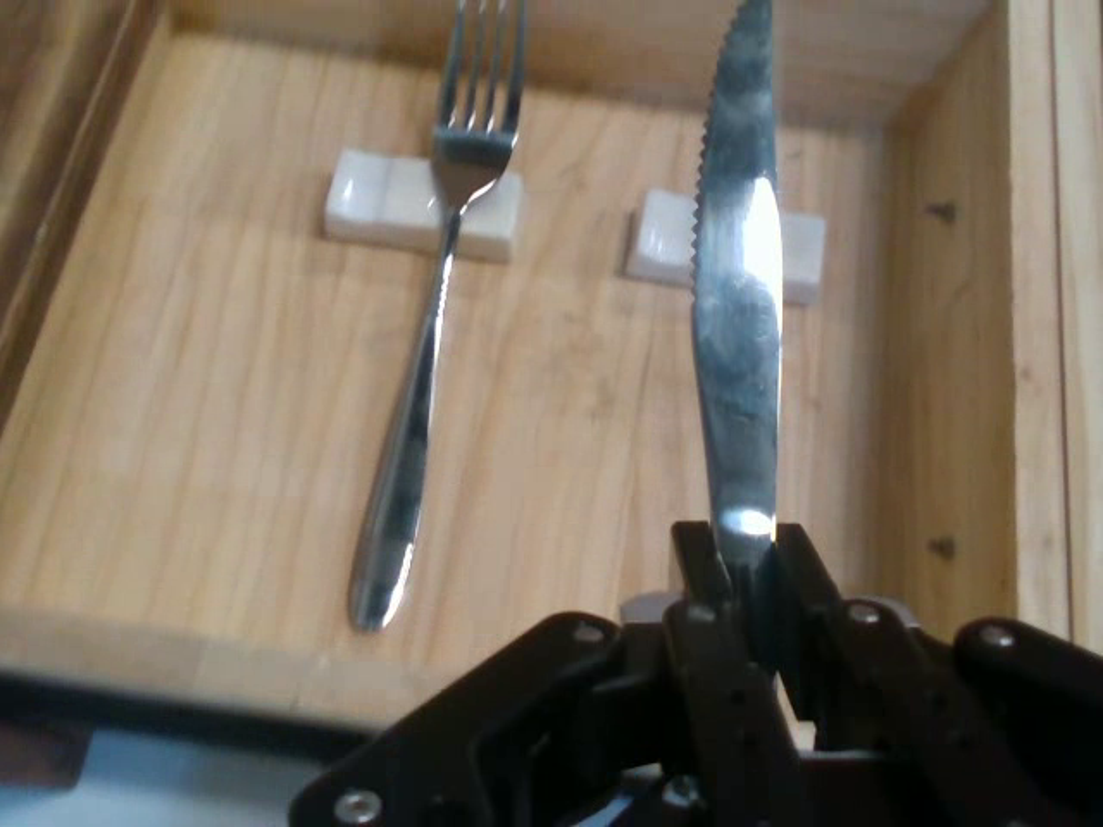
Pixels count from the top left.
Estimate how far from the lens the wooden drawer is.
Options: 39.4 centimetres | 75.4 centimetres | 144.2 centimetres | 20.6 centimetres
39.4 centimetres

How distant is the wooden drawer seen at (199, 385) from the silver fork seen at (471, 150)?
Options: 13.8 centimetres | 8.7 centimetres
13.8 centimetres

